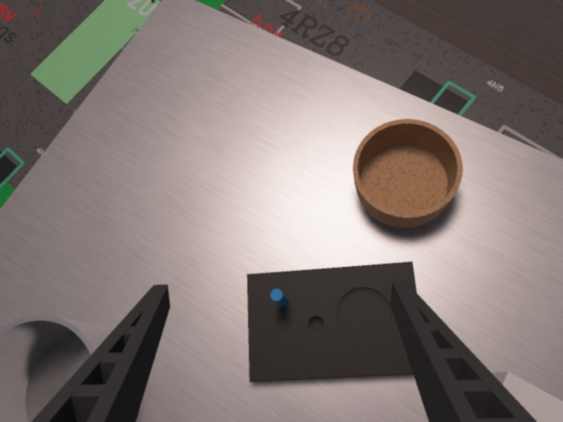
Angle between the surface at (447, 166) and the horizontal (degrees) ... 84
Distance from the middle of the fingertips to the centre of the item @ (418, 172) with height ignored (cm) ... 12.3
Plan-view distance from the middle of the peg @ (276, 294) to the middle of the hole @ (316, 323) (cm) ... 2.6
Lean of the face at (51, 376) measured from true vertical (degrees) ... 90
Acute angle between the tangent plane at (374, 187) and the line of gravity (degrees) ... 90
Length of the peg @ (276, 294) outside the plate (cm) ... 3.0
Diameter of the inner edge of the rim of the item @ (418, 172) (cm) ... 6.4
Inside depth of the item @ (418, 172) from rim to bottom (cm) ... 2.8
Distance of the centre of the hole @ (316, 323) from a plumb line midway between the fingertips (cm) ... 1.3
